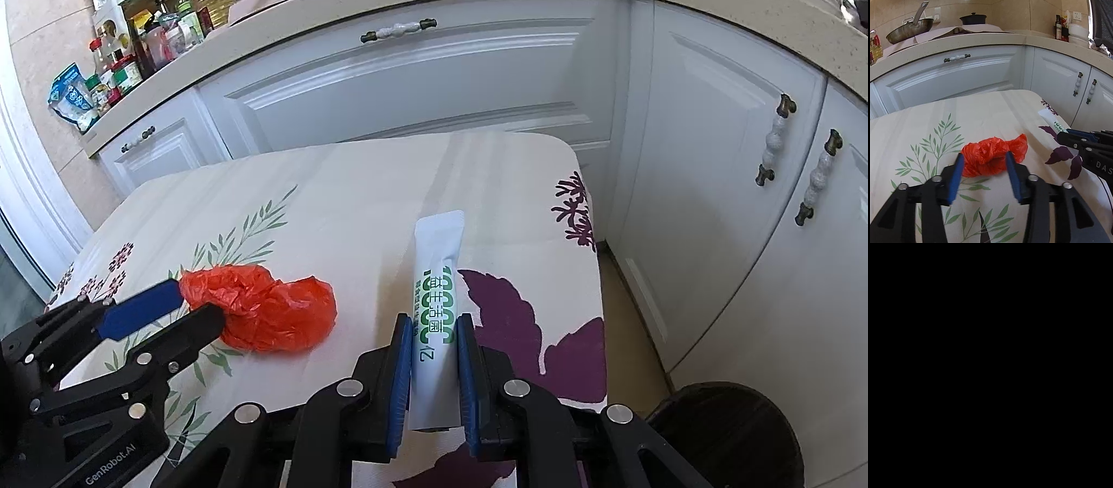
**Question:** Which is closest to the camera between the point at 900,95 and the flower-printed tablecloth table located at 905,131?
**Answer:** The flower-printed tablecloth table located at 905,131

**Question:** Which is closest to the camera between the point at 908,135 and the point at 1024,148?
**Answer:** The point at 1024,148

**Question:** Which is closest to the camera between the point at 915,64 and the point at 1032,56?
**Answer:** The point at 915,64

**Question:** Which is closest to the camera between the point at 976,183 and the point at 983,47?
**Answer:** The point at 976,183

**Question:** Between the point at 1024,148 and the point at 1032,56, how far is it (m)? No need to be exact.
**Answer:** Approximately 0.64 m

